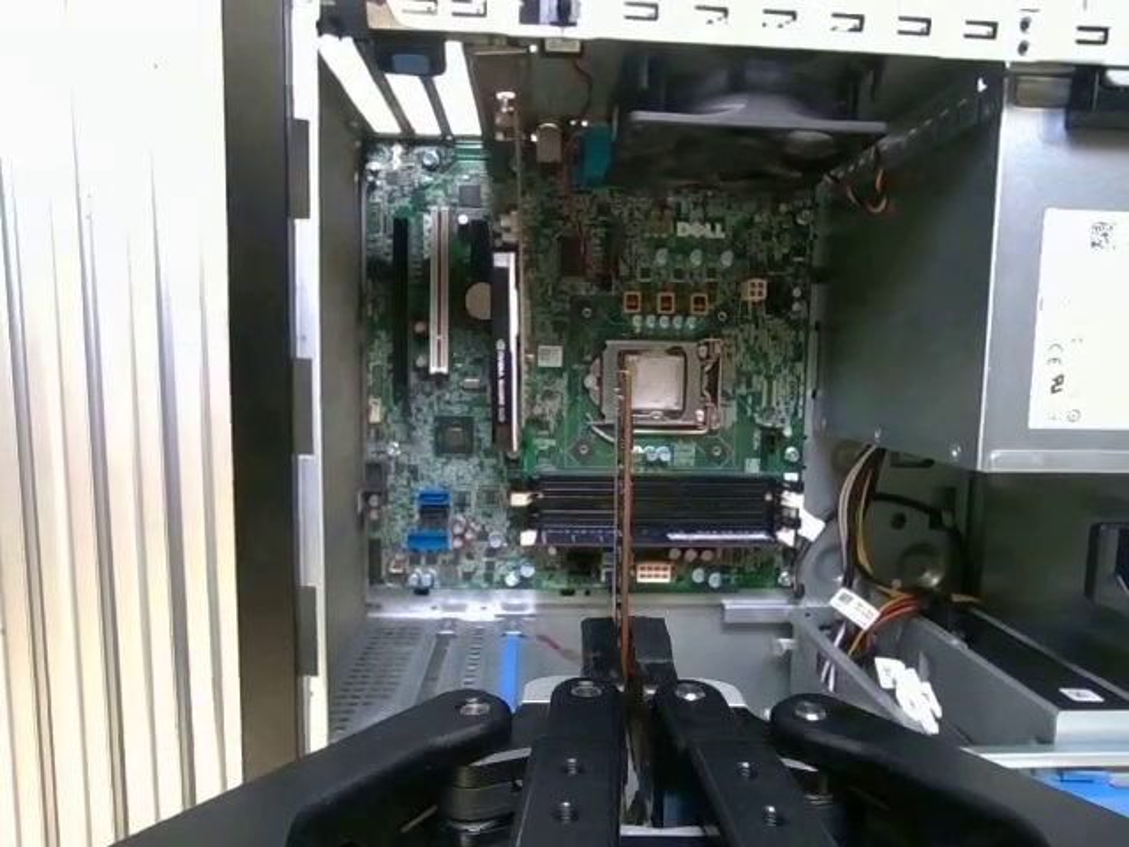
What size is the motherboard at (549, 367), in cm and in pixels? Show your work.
True size ≈ 24.3 cm
Edges: (365, 365), (804, 371)
Apparent size = √((804 − 365)² + (371 − 365)²) = 439 px
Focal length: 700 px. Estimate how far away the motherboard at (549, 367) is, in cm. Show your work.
Distance from the camera = focal length × true size ÷ apparent size = 700 × 24.3 ÷ 439 = 38.7 cm
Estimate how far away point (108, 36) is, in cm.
36.7
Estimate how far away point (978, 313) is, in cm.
25.3
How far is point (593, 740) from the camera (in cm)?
9.9
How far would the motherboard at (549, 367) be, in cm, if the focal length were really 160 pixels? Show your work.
Distance from the camera = focal length × true size ÷ apparent size = 160 × 24.3 ÷ 439 = 8.9 cm
